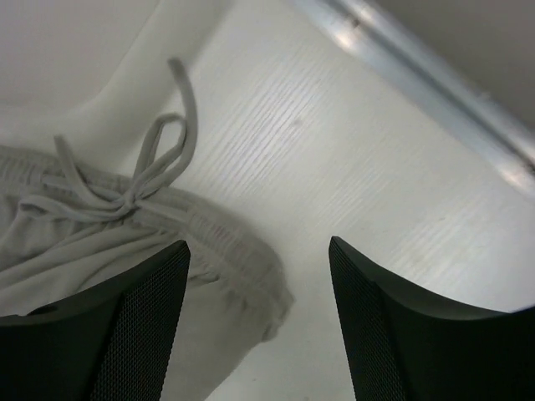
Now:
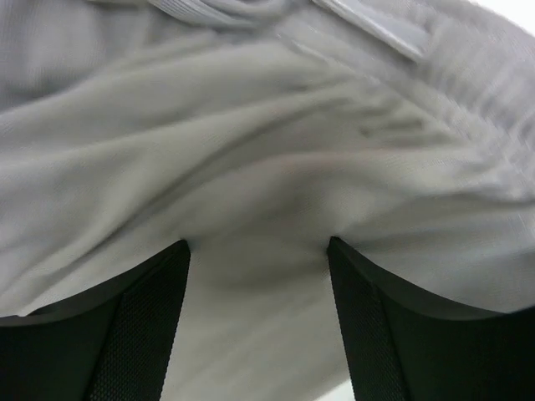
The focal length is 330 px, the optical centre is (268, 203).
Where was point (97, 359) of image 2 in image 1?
on the gripper
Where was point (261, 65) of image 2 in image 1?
[121, 235]
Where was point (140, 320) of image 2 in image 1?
on the gripper
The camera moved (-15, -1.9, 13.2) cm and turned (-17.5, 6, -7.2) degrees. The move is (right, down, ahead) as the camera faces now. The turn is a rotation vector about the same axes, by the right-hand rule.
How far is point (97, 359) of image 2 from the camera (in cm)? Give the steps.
Match in image 1: it moves with the camera, so can't triangulate
Estimated depth ≈ 7.0 cm
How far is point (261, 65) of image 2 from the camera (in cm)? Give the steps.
Match in image 1: (121, 235)
Lens distortion: small
Without the rotation = (121, 235) rotated by (17.5, -6, 7.2) degrees = (76, 109)
Disparity in x = 76 - 261 = -185 px
Pixels from centre = 76 - 268 = -192 px
Depth = (focal length * move right - pixels from centre * move ahead) / disparity = (330 * (-15) - (-192) * 13.2) / (-185) = (-4950 - (-2534.4)) / (-185) = -2415.6 / (-185) = 13.1 cm
